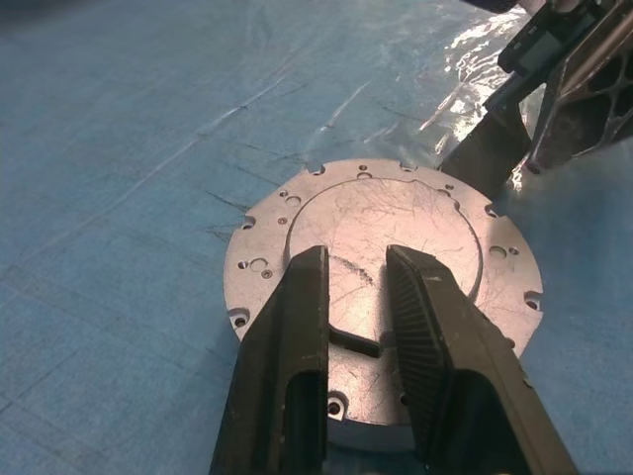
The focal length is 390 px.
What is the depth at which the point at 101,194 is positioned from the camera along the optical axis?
19.8 cm

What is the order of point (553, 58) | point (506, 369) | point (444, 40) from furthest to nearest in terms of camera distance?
point (444, 40)
point (553, 58)
point (506, 369)

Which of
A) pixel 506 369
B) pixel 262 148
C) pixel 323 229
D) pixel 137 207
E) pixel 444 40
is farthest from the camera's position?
pixel 444 40

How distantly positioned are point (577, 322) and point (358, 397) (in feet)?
0.339

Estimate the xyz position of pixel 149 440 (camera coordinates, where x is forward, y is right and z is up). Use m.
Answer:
(0.119, -0.052, -0.063)

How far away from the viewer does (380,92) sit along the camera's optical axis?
10.32 inches

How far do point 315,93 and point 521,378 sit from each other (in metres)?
0.237

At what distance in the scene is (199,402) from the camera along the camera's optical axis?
12.7 centimetres

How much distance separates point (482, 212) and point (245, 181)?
120 mm

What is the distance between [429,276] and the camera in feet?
0.272

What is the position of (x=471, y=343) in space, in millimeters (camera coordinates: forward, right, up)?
(65, 26, -18)

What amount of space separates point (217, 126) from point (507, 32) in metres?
0.255

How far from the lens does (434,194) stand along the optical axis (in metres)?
0.133

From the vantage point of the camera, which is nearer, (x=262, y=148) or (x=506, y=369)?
(x=506, y=369)

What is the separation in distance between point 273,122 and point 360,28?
0.157 m

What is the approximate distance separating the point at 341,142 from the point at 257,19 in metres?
0.202

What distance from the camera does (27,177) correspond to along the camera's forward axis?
20.9 centimetres

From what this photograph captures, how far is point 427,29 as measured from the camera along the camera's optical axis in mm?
327

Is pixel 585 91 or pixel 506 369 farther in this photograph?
pixel 585 91

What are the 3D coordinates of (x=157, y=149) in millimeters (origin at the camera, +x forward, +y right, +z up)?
(223, -91, 50)

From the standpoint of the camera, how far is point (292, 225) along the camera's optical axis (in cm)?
12.5

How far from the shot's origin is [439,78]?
0.271 metres

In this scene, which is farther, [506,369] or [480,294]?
[480,294]
